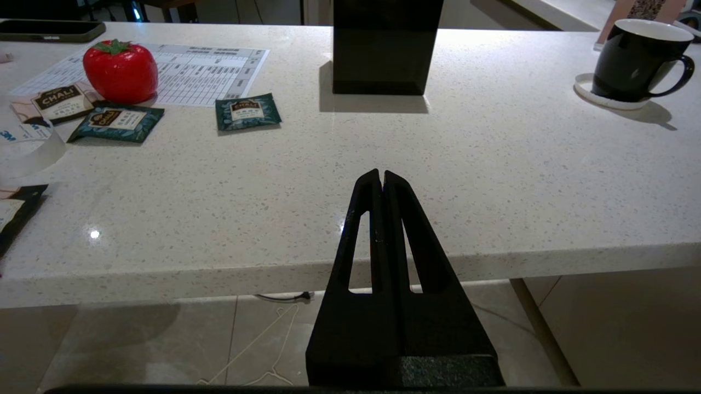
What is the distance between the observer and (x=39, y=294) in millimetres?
273

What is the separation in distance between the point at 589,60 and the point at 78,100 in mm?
830

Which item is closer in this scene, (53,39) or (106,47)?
(106,47)

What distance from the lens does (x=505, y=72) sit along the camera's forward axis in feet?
1.991

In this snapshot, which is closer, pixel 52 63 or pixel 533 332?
pixel 52 63

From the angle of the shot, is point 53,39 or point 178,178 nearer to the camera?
point 178,178

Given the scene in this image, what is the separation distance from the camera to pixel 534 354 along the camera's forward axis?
44.63 inches

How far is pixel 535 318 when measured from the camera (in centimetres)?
121.0

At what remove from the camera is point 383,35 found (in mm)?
461

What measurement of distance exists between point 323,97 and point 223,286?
1.019 ft

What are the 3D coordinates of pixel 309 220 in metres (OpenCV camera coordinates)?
(-0.037, 0.020, 0.322)

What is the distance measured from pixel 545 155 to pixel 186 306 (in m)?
1.166

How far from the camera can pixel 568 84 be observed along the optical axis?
58.5 centimetres

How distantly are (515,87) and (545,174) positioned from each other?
8.91 inches

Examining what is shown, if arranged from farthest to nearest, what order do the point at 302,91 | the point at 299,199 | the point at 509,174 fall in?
the point at 302,91
the point at 509,174
the point at 299,199

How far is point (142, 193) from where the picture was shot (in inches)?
13.27

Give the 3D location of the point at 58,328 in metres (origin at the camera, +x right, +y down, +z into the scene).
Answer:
(-0.917, 0.411, 1.116)

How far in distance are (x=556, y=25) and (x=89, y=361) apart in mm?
1663

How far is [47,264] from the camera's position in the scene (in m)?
0.275

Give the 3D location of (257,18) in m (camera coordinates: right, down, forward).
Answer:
(-0.401, -0.774, 1.543)

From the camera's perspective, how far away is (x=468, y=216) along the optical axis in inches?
13.34

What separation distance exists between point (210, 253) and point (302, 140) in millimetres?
181

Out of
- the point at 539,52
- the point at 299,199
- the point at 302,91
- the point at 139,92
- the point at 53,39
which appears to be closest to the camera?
the point at 299,199
